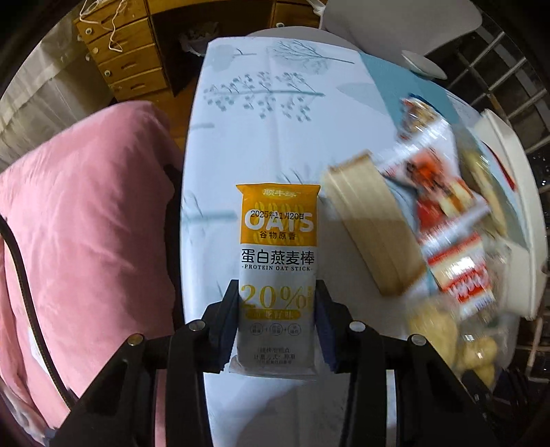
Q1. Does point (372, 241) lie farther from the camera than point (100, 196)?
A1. No.

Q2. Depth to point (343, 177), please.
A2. Roughly 16.8 centimeters from the viewpoint.

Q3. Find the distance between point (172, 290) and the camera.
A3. Around 44.6 centimeters.

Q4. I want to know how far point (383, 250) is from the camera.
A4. Close to 16.2 centimeters.

